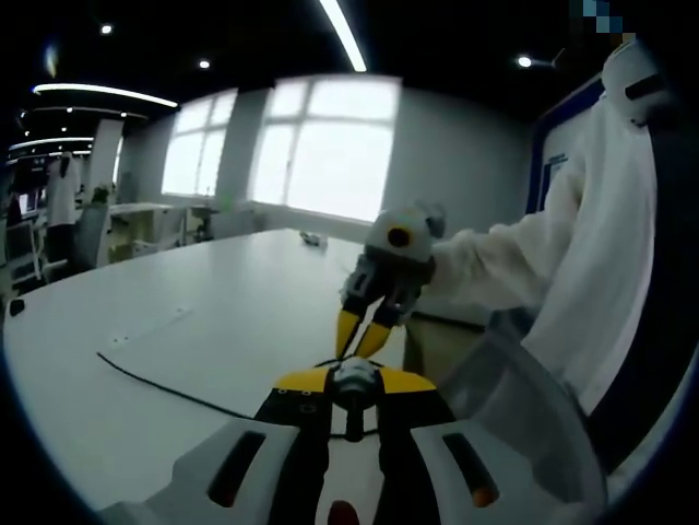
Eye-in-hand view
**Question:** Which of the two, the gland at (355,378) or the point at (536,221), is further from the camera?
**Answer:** point at (536,221)

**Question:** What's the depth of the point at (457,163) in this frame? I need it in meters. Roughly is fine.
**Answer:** 2.02

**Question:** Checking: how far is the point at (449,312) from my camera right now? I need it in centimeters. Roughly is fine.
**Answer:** 238

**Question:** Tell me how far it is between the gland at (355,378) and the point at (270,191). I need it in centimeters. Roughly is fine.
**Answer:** 286

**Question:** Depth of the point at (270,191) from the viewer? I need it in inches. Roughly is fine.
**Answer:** 102

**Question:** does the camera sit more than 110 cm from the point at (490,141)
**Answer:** Yes.

